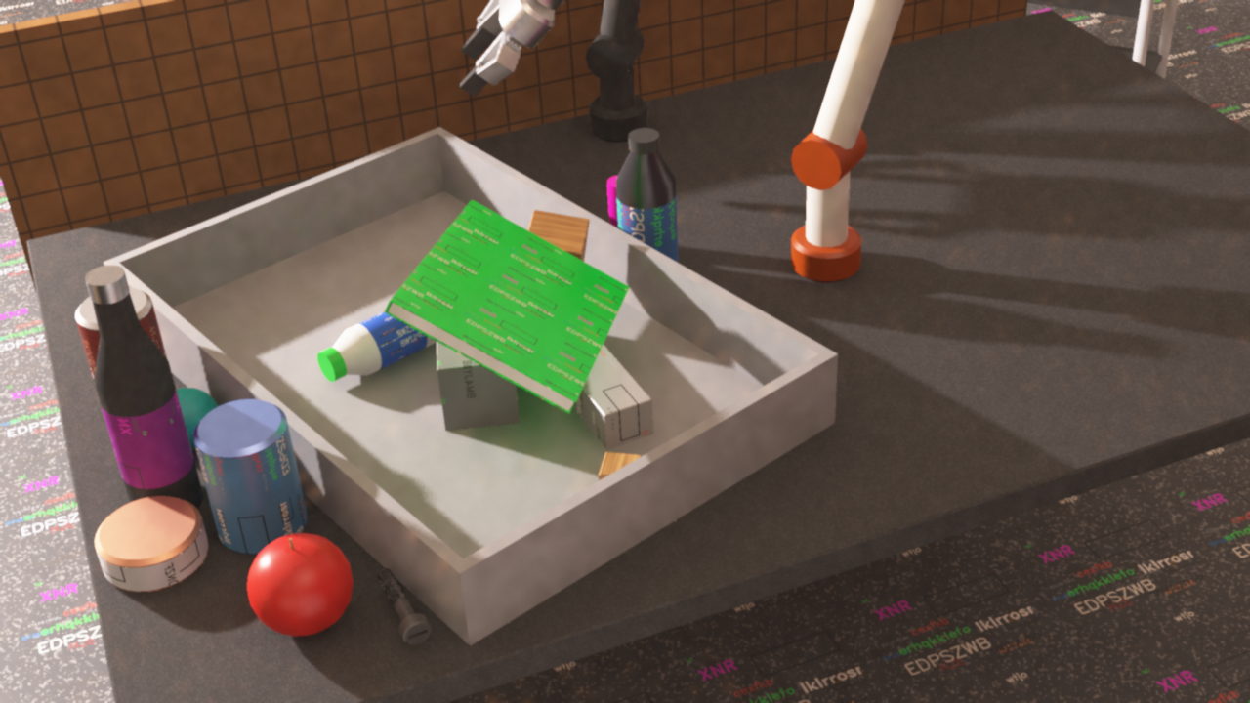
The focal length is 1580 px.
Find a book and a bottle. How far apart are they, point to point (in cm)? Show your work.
Book: pixel (512, 305), depth ≈ 135.0 cm
Bottle: pixel (647, 194), depth ≈ 153.1 cm
Offset across the image ≈ 16.3 cm
Depth offset = 153.1 - 135.0 = 18.1 cm
Total distance = sqrt(offset across the image^2 + depth offset^2) = sqrt(16.3^2 + 18.1^2) = 24.4 cm
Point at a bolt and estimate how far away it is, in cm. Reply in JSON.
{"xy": [410, 620], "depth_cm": 119.9}
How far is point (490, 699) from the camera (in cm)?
202.0
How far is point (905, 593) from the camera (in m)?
2.142
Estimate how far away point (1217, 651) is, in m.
2.030
